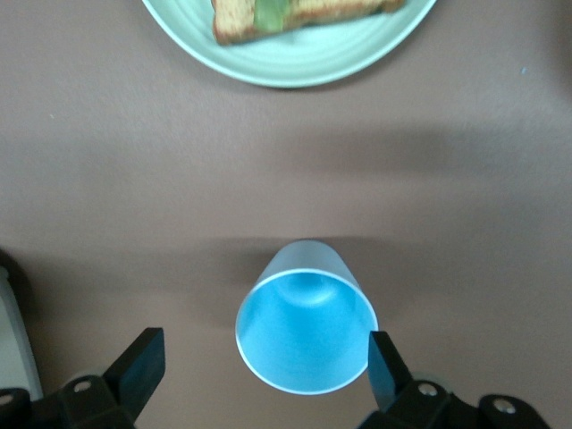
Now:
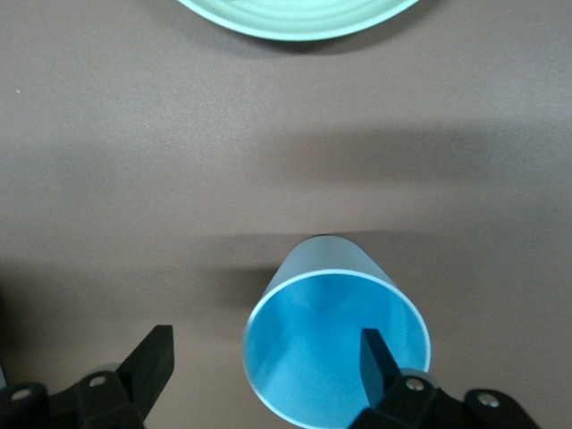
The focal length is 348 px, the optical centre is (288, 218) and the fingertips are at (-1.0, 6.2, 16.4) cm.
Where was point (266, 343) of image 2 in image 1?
[254, 325]
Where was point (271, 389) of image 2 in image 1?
[256, 359]
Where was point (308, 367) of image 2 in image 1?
[287, 346]
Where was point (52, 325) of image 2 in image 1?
[68, 300]
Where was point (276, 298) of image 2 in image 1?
[264, 289]
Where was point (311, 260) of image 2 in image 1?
[294, 260]
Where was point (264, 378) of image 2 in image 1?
[252, 351]
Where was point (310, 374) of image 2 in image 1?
[288, 351]
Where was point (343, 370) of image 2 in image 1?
[316, 349]
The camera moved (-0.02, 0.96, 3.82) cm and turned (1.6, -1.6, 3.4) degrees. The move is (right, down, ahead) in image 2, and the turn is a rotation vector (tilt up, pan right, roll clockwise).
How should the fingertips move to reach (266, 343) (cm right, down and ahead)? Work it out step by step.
Same point in image 1: (254, 325)
Lens distortion: small
Without the rotation = (254, 325) rotated by (-1.6, 1.6, -3.4) degrees = (270, 337)
Disparity in y = 337 - 343 = -6 px, too small to triangulate
Depth ~ 17.2 cm
Right of the camera = (x - centre x) * depth / focal length = (266 - 288) * 17.2 / 348 = -1.1 cm
Down from the camera = (y - centre y) * depth / focal length = (343 - 218) * 17.2 / 348 = 6.2 cm
From the fingertips = (right, down, depth) - fingertips = (-1.1, 6.2, 17.2) - (-1.0, 6.2, 16.4) = (-0.1, 0.0, 0.8) cm
Would the fingertips close on that exact spot? maybe
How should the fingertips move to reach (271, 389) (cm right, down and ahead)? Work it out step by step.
Same point in image 1: (256, 359)
Lens distortion: small
Without the rotation = (256, 359) rotated by (-1.6, 1.6, -3.4) degrees = (274, 372)
Disparity in y = 372 - 389 = -17 px
Pixels from centre = 372 - 218 = 154 px
Depth = (focal length * move down - pixels from centre * move ahead) / disparity = (348 * 0.96 - 154 * 3.82) / (-17) = (334.08 - 588.28) / (-17) = -254.2 / (-17) = 15.0 cm
Right of the camera = (x - centre x) * depth / focal length = (271 - 288) * 15.0 / 348 = -0.7 cm
Down from the camera = (y - centre y) * depth / focal length = (389 - 218) * 15.0 / 348 = 7.4 cm
From the fingertips = (right, down, depth) - fingertips = (-0.7, 7.4, 15.0) - (-1.0, 6.2, 16.4) = (0.3, 1.2, -1.4) cm
Would the fingertips close on that exact spot? maybe
